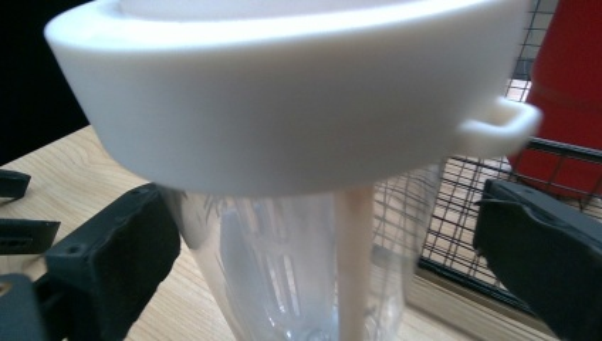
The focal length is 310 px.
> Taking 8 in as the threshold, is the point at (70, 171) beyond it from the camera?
Yes.
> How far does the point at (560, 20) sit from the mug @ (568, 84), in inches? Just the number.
1.5
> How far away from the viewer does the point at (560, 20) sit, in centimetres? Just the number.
18.0
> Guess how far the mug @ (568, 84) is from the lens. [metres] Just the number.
0.179
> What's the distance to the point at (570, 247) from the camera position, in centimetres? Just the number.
6.3
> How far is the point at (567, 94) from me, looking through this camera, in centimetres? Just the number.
18.2
